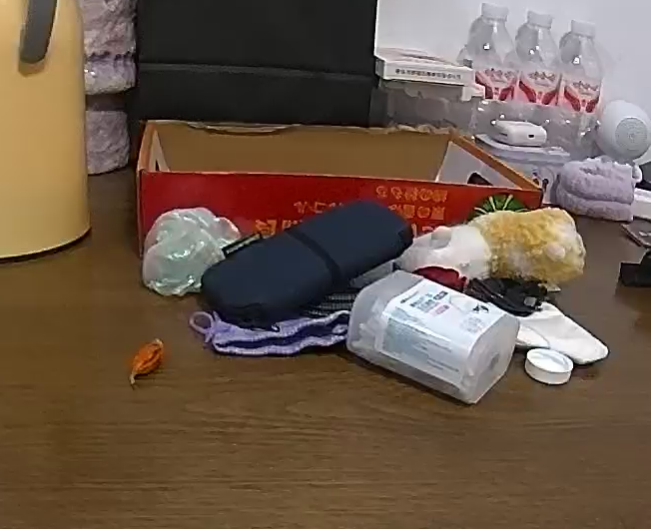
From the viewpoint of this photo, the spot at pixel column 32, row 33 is 474 mm away.
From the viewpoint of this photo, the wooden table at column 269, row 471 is 326 mm away.
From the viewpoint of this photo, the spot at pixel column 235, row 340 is 422 mm away.
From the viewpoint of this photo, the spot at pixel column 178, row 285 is 486 mm away.
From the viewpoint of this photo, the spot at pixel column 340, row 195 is 560 mm away.
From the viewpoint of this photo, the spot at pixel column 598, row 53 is 912 mm away.
